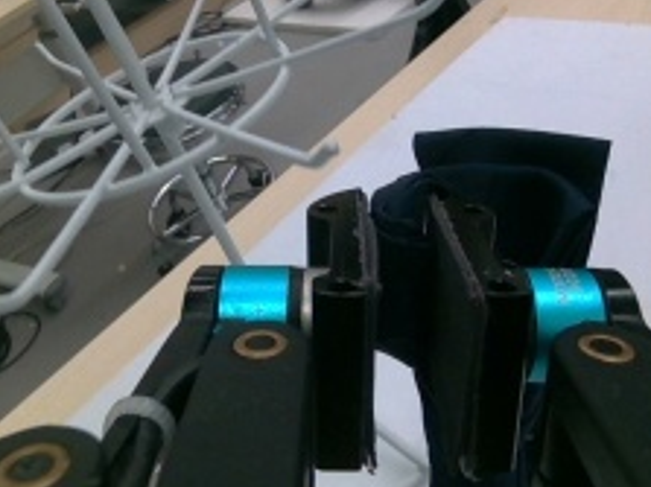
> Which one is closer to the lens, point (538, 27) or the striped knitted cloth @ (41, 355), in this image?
not in frame
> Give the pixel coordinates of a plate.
not in this picture
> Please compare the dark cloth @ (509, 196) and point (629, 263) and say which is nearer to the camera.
the dark cloth @ (509, 196)
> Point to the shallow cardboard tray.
no shallow cardboard tray in view
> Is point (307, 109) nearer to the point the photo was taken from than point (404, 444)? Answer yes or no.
no
